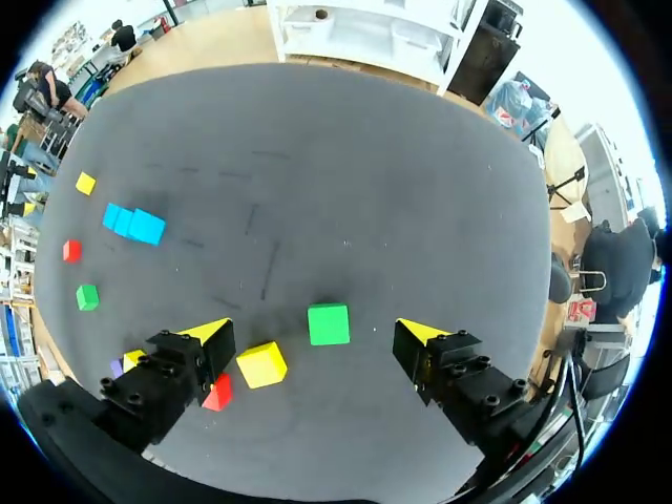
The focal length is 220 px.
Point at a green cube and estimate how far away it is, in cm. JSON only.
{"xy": [328, 319], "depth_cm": 16.0}
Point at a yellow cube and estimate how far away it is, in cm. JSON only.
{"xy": [263, 364], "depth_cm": 15.5}
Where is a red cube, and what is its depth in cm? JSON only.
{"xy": [221, 396], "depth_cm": 15.5}
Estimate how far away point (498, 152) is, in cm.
22.2
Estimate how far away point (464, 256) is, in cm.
19.7
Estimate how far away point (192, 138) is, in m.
0.234
